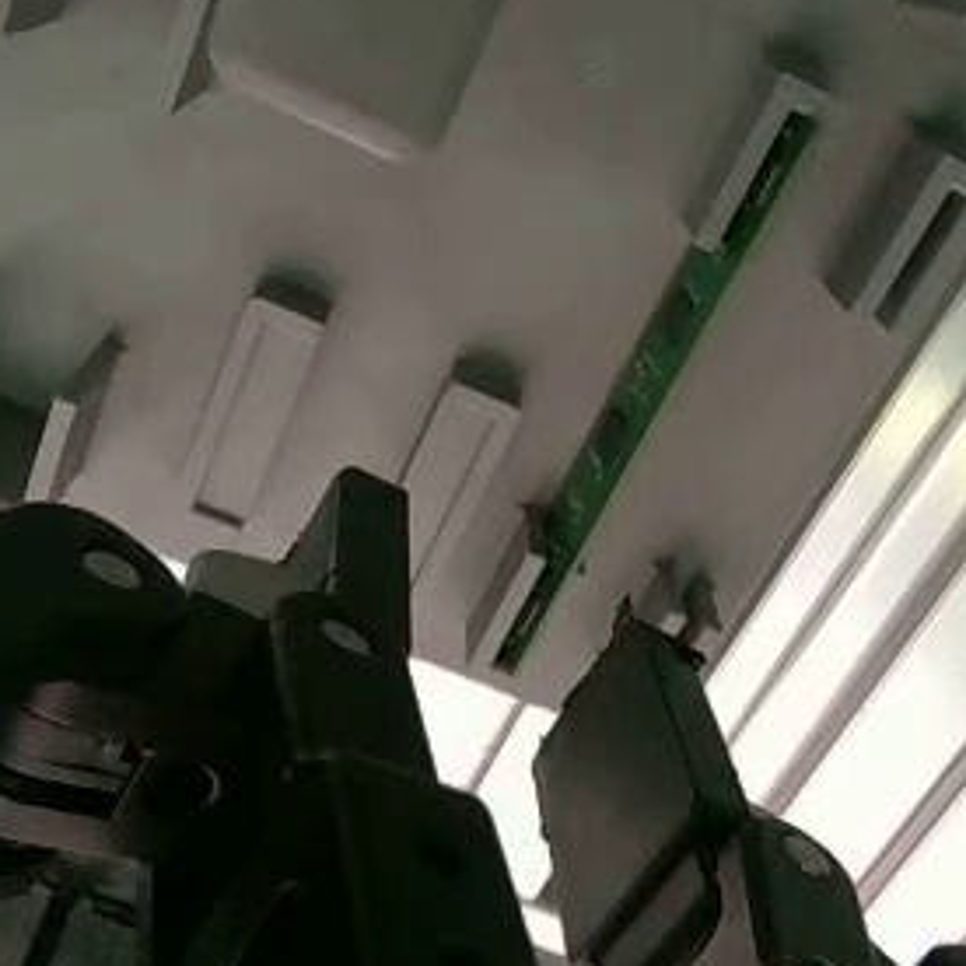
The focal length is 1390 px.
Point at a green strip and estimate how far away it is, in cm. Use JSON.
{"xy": [708, 267], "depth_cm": 28.5}
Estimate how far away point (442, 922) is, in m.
0.086
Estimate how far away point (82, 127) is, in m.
0.292
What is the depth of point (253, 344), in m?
0.304
